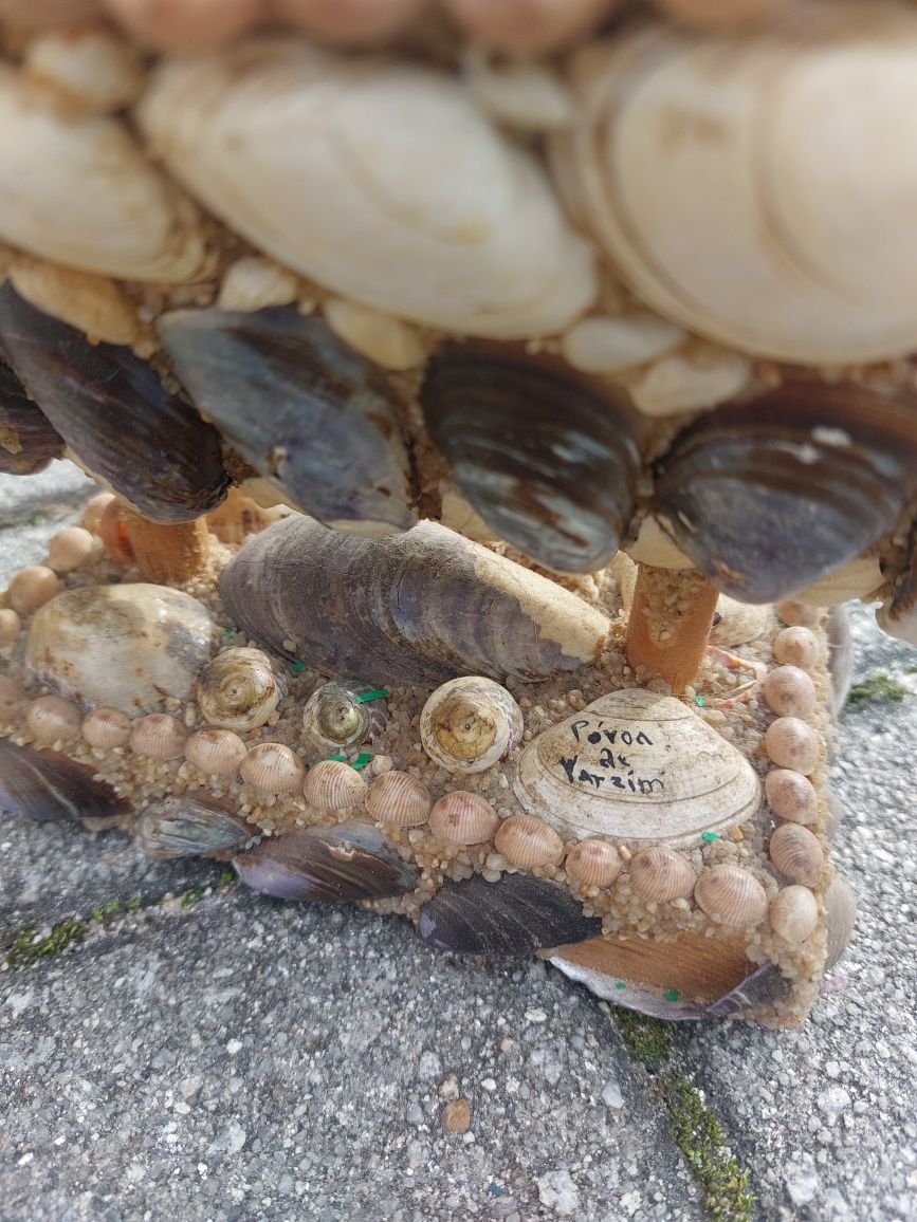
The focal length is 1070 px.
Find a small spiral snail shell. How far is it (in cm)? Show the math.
Location: (470, 725)
Endpoints: (423, 744), (517, 705)
Apparent size = √((517 - 423)² + (744 - 705)²) = 102 px
True size ≈ 1.7 cm
Distance = focal length · true size / apparent size = 1070 · 1.7 / 102 = 17.8 cm
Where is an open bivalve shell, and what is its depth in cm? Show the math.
Location: (637, 772)
Endpoints: (519, 764), (757, 781)
Apparent size = √((757 - 519)² + (781 - 764)²) = 239 px
True size ≈ 3.9 cm
Distance = focal length · true size / apparent size = 1070 · 3.9 / 239 = 17.5 cm
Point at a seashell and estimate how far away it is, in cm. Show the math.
Location: (373, 185)
Endpoints: (153, 78), (593, 295)
Apparent size = √((593 - 153)² + (295 - 78)²) = 491 px
True size ≈ 4.8 cm
Distance = focal length · true size / apparent size = 1070 · 4.8 / 491 = 10.5 cm
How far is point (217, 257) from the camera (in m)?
0.120
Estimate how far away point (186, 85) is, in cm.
10.5
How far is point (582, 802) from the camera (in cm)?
17.5
